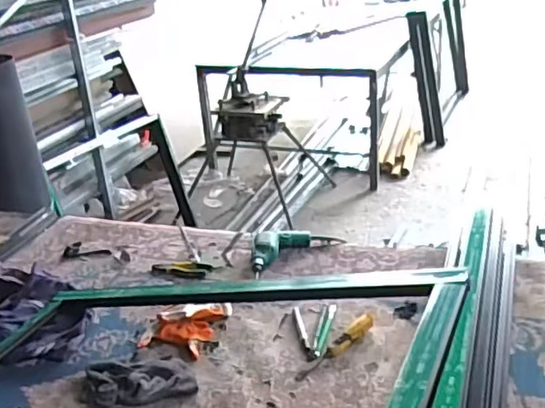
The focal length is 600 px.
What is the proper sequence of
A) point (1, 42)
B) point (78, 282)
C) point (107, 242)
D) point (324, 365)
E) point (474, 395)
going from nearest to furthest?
point (474, 395)
point (324, 365)
point (78, 282)
point (107, 242)
point (1, 42)

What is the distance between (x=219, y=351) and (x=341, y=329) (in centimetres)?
26.0

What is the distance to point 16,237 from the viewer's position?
1.810 meters

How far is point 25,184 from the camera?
89.63 inches

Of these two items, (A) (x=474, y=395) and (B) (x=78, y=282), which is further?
(B) (x=78, y=282)

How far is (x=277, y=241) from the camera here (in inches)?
62.90

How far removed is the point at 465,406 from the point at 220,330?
544mm

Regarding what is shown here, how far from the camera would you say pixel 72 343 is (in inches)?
51.22

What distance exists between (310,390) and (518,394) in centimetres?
36.8

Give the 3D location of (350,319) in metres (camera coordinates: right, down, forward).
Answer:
(0.167, 0.248, 1.282)

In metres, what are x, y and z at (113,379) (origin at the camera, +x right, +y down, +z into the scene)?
(-0.308, 0.340, 1.146)

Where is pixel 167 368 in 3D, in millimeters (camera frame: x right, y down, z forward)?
(-209, 329, 1185)

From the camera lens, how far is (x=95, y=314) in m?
1.387

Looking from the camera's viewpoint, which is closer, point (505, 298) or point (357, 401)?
point (357, 401)

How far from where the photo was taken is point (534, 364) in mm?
1133

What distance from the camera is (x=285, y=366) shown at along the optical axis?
118.2 centimetres

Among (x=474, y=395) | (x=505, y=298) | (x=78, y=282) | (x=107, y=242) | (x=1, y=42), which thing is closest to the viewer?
(x=474, y=395)

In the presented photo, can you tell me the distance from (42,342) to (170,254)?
1.524 ft

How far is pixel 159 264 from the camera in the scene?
63.35 inches

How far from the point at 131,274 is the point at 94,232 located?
339 mm

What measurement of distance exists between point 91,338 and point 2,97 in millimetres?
1280

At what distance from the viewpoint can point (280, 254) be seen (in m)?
1.591
